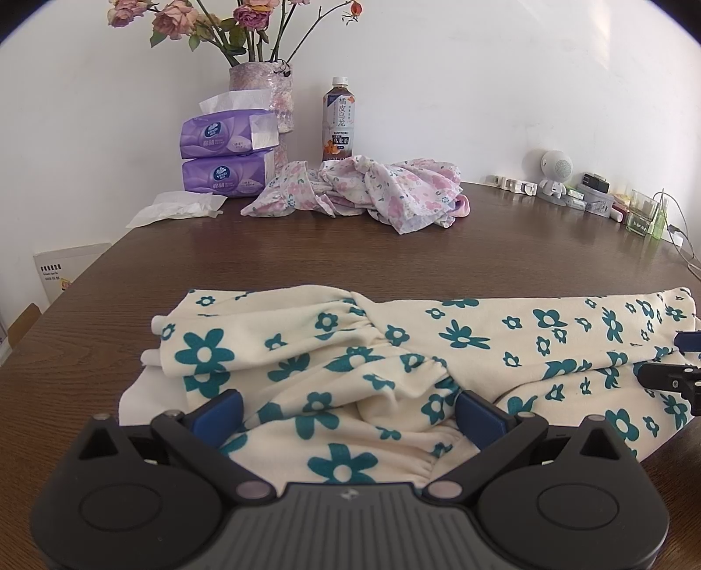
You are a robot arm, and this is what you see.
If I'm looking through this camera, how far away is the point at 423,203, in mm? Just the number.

384

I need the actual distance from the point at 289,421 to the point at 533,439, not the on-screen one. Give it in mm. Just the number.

91

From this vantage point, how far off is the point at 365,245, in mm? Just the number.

329

